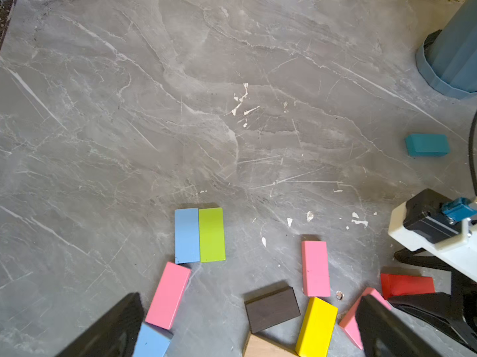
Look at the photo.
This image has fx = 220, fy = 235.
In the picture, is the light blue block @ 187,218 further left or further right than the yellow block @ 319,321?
left
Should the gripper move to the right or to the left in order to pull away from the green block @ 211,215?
right
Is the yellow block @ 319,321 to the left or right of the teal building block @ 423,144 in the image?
left
